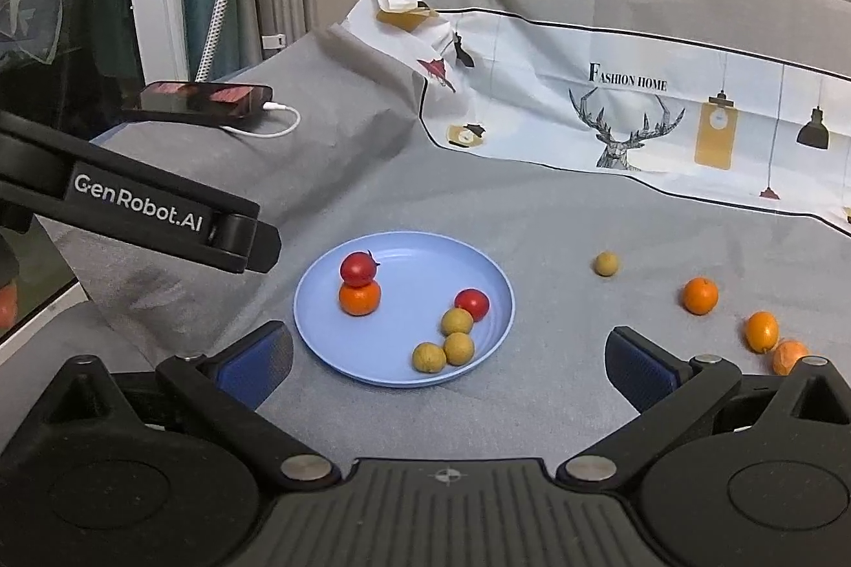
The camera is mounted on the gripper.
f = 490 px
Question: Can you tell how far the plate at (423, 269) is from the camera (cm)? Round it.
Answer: The plate at (423, 269) sits about 48 centimetres away.

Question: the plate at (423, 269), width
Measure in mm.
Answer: roughly 193 millimetres

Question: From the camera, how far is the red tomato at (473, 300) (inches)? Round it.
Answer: I'd say 17 inches.

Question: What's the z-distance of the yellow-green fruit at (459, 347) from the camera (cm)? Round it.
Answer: 38 centimetres or so.

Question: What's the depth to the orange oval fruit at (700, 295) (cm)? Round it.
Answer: I'd say 43 centimetres.

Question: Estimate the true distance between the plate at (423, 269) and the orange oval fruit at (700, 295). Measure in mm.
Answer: Around 281 millimetres, point to point.

